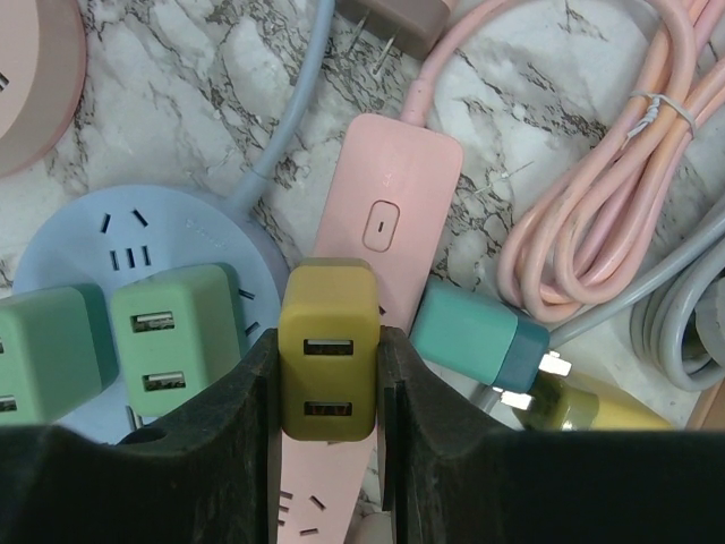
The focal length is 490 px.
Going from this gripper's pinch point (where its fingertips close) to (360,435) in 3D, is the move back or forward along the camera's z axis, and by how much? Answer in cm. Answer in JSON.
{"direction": "back", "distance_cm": 1.8}

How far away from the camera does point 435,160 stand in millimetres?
177

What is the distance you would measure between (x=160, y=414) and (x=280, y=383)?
5.7 cm

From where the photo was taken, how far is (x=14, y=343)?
141mm

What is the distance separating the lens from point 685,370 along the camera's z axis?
0.625ft

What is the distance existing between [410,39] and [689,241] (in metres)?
0.129

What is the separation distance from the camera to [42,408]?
0.482ft

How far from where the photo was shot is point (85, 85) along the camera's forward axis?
0.204 meters

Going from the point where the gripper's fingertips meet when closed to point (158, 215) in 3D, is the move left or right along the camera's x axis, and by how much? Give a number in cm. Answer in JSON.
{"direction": "left", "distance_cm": 6.7}

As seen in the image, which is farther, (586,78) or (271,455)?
(586,78)

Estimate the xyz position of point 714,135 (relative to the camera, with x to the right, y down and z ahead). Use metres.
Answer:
(0.143, -0.055, 0.199)

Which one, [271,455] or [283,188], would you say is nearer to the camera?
[271,455]

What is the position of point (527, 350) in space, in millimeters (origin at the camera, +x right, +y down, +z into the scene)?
(57, 27, 171)

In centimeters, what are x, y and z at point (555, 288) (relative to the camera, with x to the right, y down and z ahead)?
(7.6, 0.7, 19.4)

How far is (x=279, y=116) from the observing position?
20.3 cm

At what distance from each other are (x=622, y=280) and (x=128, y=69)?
0.710 ft

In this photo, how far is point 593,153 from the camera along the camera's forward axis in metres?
0.182

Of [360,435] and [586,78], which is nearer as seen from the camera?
[360,435]

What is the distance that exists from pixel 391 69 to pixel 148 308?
0.133 metres

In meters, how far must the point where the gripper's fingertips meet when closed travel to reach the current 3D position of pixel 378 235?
0.047

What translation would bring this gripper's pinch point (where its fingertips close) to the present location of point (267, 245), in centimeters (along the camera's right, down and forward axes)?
(-3.0, -3.0, 5.0)

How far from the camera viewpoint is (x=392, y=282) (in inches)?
7.19

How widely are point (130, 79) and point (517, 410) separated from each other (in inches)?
8.36

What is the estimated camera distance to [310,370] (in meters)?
0.124

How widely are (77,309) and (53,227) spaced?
0.124 feet

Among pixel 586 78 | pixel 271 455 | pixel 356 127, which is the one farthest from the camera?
pixel 586 78

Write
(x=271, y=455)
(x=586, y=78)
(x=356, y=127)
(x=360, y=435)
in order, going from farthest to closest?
(x=586, y=78)
(x=356, y=127)
(x=360, y=435)
(x=271, y=455)
